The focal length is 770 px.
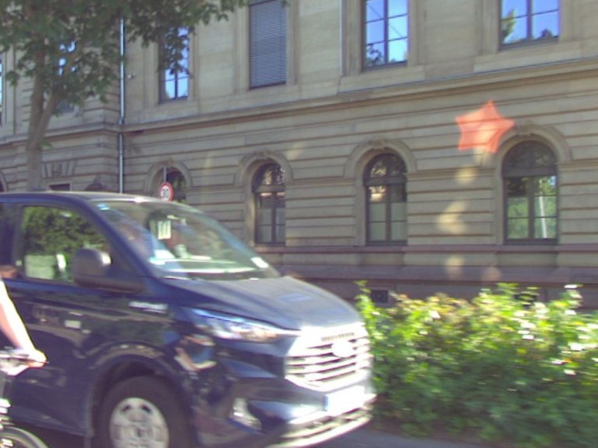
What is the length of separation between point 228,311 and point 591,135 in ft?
53.0

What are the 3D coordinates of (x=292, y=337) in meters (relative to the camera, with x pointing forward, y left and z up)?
(4.81, 0.06, -0.67)

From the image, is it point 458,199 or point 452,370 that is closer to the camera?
point 452,370

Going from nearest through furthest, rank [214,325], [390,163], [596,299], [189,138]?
[214,325]
[596,299]
[390,163]
[189,138]

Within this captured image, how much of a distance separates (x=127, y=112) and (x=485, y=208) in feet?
38.8

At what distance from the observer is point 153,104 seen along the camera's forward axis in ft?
81.8

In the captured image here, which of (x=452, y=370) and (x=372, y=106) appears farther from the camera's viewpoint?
(x=372, y=106)

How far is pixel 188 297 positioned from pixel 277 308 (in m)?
0.56

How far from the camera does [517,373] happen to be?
6.53 meters

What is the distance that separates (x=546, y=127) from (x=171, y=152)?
34.7 ft

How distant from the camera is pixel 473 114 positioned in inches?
798

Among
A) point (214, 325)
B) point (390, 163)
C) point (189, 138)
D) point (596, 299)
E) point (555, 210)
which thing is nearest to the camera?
point (214, 325)

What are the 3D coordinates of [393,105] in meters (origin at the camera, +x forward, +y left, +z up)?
(21.19, -2.30, 2.98)

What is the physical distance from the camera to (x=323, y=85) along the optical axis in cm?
2229

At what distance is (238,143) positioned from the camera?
23209mm

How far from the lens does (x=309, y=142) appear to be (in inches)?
877

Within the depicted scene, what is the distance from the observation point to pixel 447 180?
808 inches

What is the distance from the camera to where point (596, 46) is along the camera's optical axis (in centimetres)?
1939

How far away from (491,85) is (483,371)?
14.1 metres

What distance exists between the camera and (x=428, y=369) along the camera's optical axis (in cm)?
704

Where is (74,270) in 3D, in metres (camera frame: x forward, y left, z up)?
(4.82, 1.43, -0.29)

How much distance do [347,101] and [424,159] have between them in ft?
8.24
